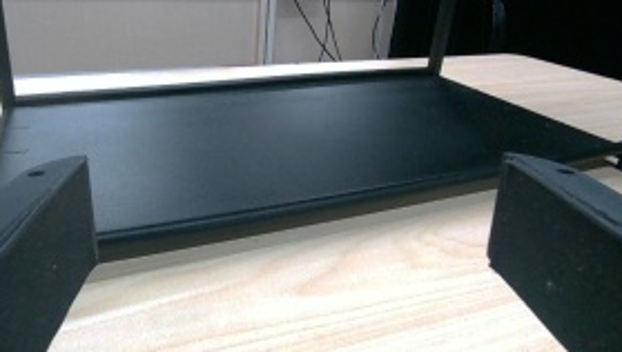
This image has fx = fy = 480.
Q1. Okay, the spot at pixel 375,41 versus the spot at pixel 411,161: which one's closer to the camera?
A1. The spot at pixel 411,161.

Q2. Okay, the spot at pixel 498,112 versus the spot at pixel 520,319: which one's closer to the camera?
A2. The spot at pixel 520,319.

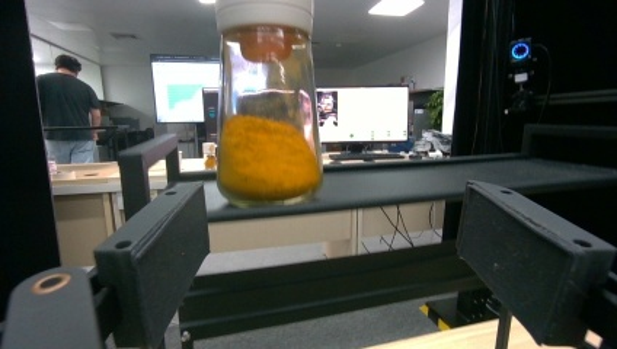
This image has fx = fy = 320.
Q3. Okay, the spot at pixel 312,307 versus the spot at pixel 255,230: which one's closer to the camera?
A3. The spot at pixel 312,307.

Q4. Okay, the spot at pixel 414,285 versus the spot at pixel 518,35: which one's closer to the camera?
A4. The spot at pixel 414,285.

